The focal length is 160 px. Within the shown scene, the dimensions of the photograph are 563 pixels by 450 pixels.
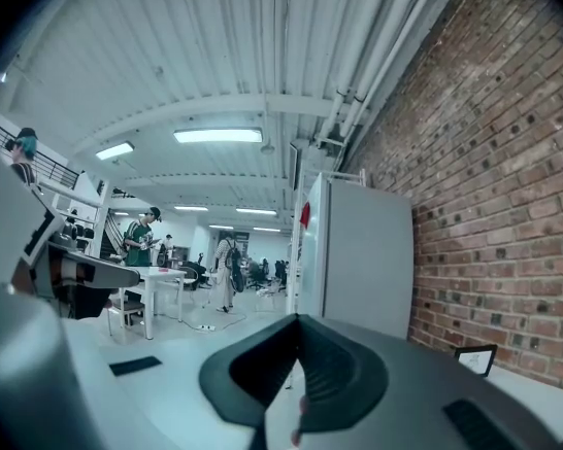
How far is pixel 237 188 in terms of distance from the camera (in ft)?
12.08

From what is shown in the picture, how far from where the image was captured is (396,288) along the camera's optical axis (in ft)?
1.93

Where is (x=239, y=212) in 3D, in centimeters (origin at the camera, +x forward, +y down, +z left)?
(407.5, -32.8, 109.8)

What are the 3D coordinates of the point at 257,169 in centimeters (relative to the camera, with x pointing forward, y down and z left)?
(318.1, -115.9, 51.5)

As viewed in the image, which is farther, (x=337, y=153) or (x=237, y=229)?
(x=237, y=229)

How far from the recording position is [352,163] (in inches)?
73.17

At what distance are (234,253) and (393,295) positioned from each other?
278.8 centimetres

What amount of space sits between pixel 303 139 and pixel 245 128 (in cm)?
84.4

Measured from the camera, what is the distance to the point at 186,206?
163.18 inches

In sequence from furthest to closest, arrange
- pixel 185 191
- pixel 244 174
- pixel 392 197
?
1. pixel 185 191
2. pixel 244 174
3. pixel 392 197

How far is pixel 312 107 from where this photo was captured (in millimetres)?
1519

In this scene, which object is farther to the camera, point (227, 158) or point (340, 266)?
point (227, 158)

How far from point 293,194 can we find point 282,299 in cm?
284.7

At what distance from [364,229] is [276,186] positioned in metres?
2.94

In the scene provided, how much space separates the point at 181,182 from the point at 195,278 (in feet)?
7.48

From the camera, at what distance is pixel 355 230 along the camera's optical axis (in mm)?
650

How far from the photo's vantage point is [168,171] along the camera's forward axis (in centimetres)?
334.0

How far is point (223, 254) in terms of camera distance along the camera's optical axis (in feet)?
9.33

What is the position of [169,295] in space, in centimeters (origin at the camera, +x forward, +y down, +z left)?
(300.8, 153.3, 259.2)

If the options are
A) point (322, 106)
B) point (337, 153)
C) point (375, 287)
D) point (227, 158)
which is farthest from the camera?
point (227, 158)

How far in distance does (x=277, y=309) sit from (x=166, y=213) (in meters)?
4.22

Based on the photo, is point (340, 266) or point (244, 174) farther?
point (244, 174)

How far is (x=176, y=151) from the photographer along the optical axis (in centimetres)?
265.6
